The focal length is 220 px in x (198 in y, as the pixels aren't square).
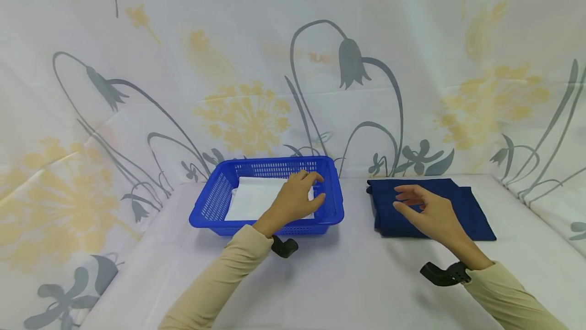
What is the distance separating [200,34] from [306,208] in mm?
457

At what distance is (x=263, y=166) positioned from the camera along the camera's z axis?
70.4 centimetres

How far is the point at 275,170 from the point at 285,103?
0.782 feet

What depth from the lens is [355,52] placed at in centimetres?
47.0

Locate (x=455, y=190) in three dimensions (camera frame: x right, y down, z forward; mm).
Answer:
(447, 75, 598)

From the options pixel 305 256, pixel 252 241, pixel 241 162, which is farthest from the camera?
pixel 241 162

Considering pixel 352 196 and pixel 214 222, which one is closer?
pixel 214 222

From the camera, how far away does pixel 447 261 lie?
472mm

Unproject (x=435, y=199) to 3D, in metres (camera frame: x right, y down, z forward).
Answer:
(0.253, 0.066, 0.385)

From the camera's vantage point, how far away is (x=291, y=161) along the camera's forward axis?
69.3 centimetres

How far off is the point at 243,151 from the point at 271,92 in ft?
0.742

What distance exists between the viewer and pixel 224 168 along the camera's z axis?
0.685 meters

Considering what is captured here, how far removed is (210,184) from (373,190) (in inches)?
17.83

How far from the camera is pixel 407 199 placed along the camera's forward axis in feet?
1.505

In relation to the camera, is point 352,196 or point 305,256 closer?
point 305,256

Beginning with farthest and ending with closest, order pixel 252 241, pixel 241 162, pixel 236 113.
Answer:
pixel 241 162, pixel 236 113, pixel 252 241

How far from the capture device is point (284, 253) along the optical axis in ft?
1.273

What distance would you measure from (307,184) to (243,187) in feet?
1.032

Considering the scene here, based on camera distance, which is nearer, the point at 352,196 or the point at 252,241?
the point at 252,241

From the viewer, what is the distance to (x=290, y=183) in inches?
17.44

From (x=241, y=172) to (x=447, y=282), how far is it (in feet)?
1.877

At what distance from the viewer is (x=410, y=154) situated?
0.651 m

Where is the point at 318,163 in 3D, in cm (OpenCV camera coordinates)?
(8.8, -0.7, 68.8)
